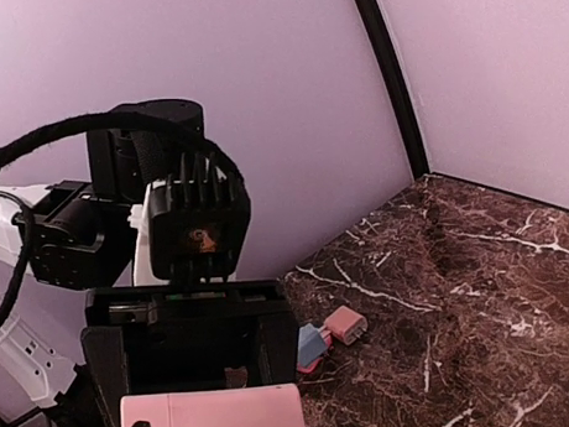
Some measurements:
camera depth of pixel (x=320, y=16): 0.728 meters
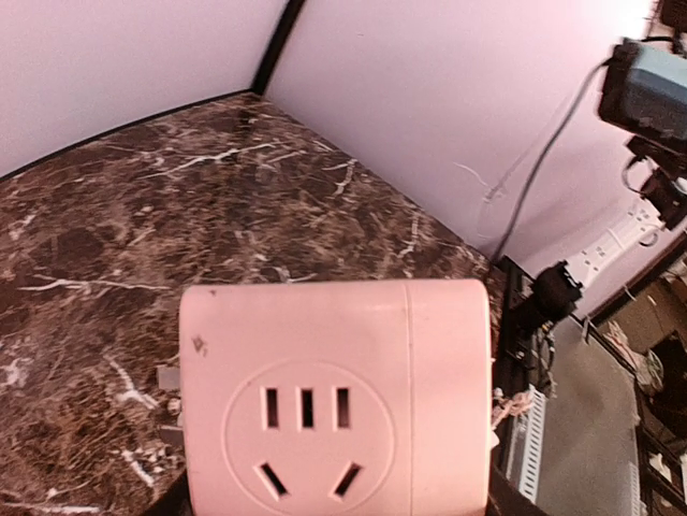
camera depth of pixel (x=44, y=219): 0.344 meters
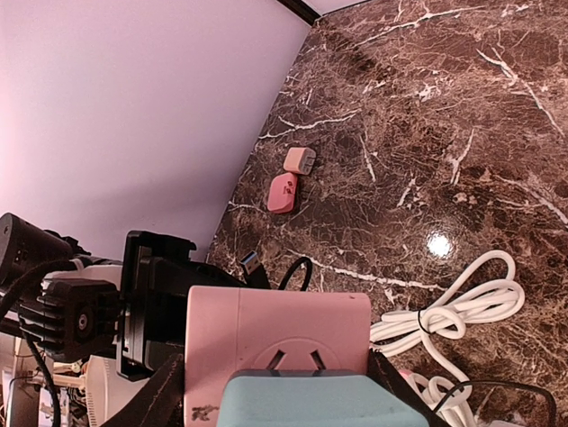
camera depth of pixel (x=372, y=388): 0.071 meters
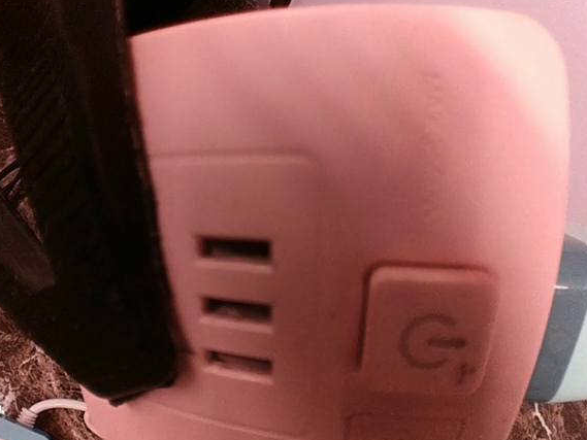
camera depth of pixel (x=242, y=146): 0.030 meters
